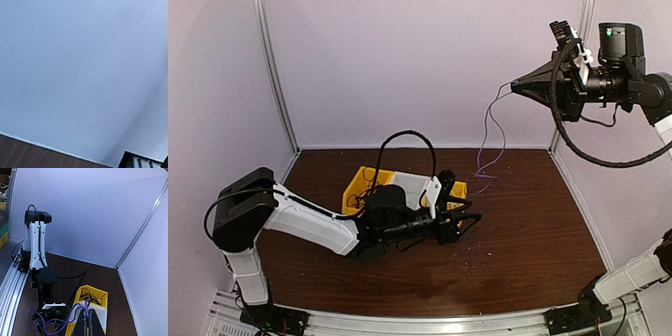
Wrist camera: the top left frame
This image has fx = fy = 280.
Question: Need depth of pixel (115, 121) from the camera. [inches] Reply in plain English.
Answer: The depth is 24.1 inches.

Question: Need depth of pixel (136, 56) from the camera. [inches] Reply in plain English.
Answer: The depth is 22.5 inches.

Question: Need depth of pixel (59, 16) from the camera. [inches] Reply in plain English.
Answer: The depth is 21.9 inches.

